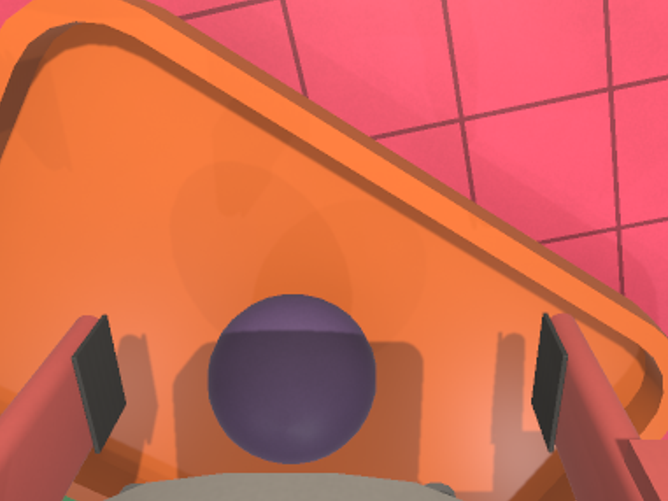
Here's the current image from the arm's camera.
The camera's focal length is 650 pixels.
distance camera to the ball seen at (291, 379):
14.5 centimeters.
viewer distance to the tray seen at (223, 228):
17.5 centimeters.
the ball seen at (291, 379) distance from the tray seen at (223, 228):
5.0 centimeters.
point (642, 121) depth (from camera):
16.3 centimeters.
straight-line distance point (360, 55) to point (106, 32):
6.1 centimeters.
